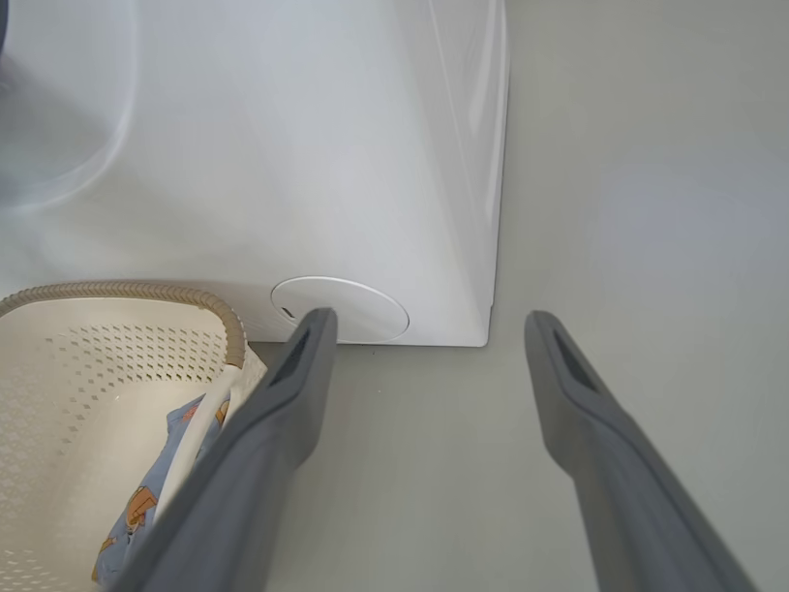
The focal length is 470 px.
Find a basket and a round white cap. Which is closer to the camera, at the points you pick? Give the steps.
Basket: at (48, 440), depth ≈ 42.8 cm
Round white cap: at (351, 308), depth ≈ 35.5 cm
Comparison: 35.5 < 42.8
Closer: round white cap
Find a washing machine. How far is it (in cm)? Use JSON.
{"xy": [260, 110], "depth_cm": 20.8}
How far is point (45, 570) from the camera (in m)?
0.38
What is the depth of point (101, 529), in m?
0.40
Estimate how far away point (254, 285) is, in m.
0.34
